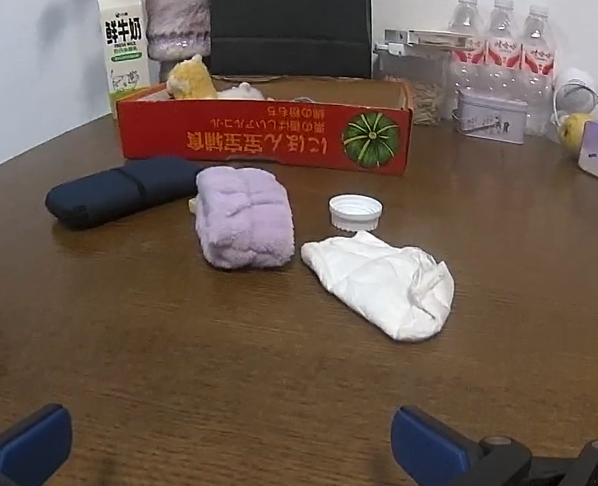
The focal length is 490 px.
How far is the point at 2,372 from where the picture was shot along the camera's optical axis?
8.62 inches

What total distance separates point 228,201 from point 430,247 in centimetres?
15.4

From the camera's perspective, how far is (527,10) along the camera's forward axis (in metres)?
0.705

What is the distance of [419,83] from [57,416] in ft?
2.346

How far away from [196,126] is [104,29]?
354 millimetres

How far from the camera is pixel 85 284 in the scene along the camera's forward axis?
299mm

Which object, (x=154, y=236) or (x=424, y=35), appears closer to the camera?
(x=154, y=236)

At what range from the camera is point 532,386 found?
0.225 m

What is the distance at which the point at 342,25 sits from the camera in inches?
27.22

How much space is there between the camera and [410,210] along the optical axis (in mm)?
420

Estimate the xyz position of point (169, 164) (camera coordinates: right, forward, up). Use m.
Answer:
(-0.117, 0.438, 0.073)

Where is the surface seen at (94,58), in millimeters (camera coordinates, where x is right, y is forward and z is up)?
(-413, 911, 396)

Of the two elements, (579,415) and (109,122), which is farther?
(109,122)

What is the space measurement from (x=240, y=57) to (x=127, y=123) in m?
0.292

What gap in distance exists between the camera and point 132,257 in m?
0.335

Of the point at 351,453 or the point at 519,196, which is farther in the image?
the point at 519,196

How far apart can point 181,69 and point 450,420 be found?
21.65 inches

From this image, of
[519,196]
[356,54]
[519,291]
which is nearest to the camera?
[519,291]

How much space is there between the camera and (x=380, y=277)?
29.4 cm

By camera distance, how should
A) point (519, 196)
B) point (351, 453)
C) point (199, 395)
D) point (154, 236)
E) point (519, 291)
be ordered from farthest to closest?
point (519, 196)
point (154, 236)
point (519, 291)
point (199, 395)
point (351, 453)

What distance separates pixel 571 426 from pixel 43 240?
38.7 cm

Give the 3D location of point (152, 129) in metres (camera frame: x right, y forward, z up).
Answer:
(-0.161, 0.525, 0.130)

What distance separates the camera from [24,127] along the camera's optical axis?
3.331 ft
